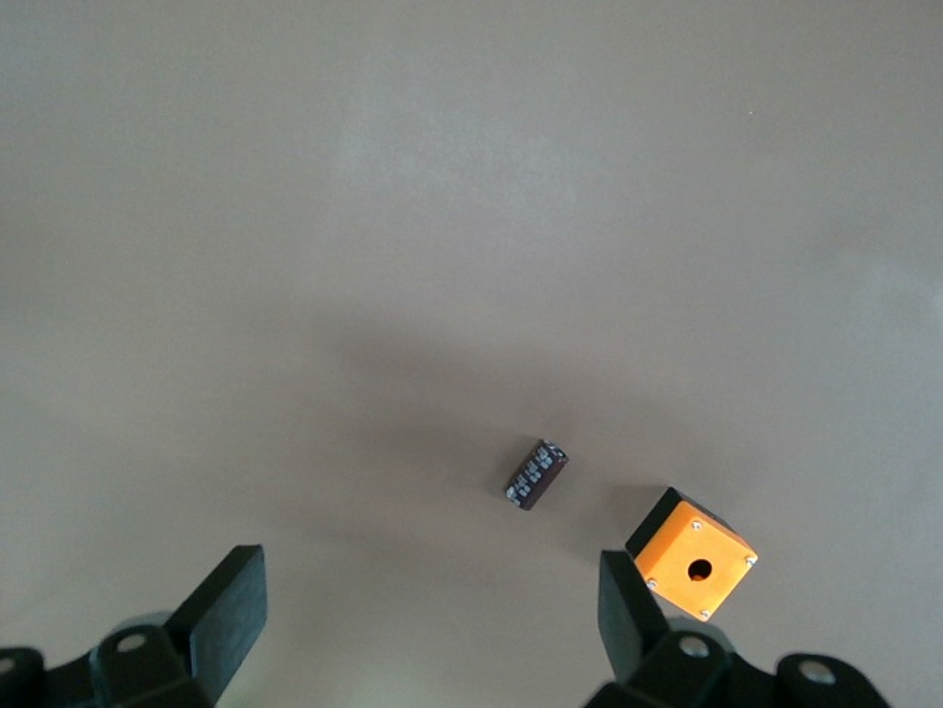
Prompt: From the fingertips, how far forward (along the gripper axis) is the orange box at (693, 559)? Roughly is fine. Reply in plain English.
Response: Roughly 31 cm ahead of the tips.

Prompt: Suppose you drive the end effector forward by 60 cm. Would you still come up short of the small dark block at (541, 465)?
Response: no

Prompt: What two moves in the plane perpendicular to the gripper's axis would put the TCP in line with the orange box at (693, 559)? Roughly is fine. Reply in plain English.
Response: It's 20 cm right and 15 cm down in the gripper's frame.

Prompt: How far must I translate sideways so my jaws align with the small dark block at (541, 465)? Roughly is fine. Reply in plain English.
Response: 7 cm right, more or less.

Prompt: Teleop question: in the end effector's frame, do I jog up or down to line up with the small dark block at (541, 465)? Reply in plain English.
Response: Go down.

